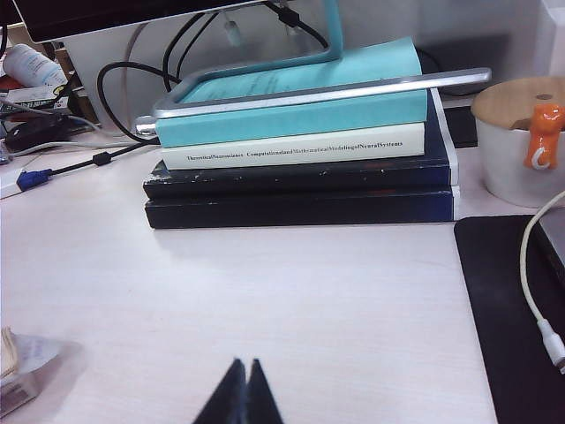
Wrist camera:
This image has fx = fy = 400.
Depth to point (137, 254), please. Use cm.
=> 38.2 cm
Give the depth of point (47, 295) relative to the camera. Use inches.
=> 13.9 in
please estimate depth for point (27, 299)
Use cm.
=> 35.4 cm
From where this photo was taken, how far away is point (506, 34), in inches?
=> 19.4 in
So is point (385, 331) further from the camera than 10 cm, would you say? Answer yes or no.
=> yes
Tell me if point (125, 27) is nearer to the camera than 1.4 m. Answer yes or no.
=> yes
